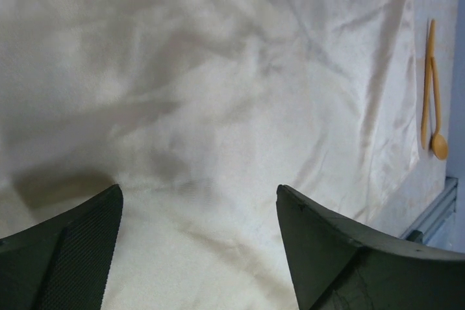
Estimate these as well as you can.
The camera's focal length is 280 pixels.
Prompt: How far the fingers are from the cloth at (197, 101)?
Response: The gap between the jaw tips and the cloth at (197, 101) is about 6.4cm.

